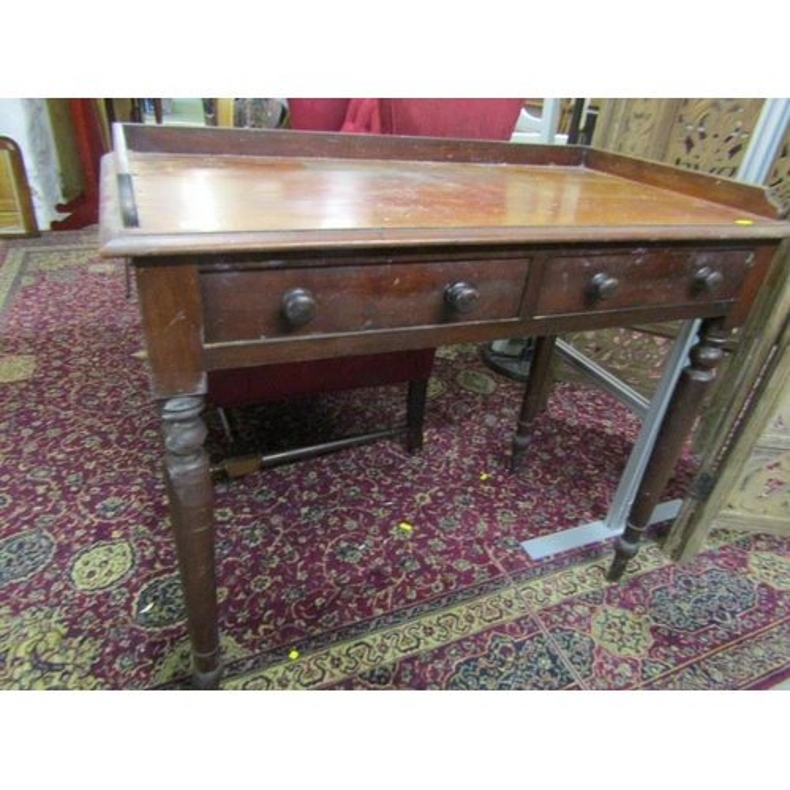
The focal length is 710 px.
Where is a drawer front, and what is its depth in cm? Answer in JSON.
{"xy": [356, 297], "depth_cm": 100.0}
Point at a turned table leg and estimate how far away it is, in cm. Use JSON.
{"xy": [193, 530], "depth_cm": 105.5}
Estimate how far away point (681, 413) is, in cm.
137.0
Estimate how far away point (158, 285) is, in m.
0.890
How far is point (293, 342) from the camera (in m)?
0.997
